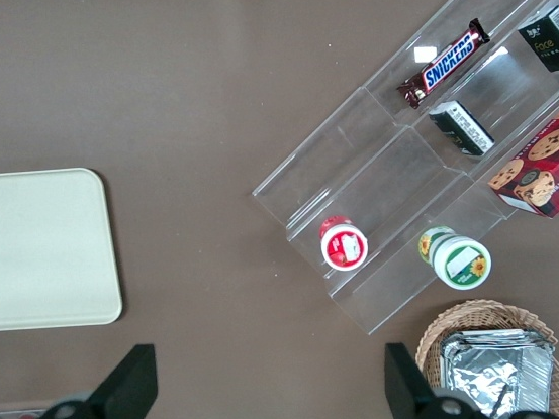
<question>For the log: distance between pixel (171,41) and pixel (362,198)? Use centimetres.</question>
<answer>36.3 centimeters.</answer>
<question>what depth is pixel (217,183) at
Use centimetres.</question>
<answer>62.4 centimeters.</answer>
<question>camera to pixel (129,71) distance pls
Use centimetres.</question>
<answer>60.4 centimeters.</answer>
<question>I want the one farther from the camera, pixel (478,184) or pixel (377,373).</question>
<answer>Pixel (377,373).</answer>
<question>Say the depth of pixel (456,208). Use centimetres.</question>
<answer>56.6 centimeters.</answer>
<question>distance camera pixel (171,41)
Use centimetres.</question>
<answer>59.2 centimeters.</answer>
<question>Please report the distance between the lens and pixel (362,198). Use centimetres.</question>
<answer>60.9 centimeters.</answer>
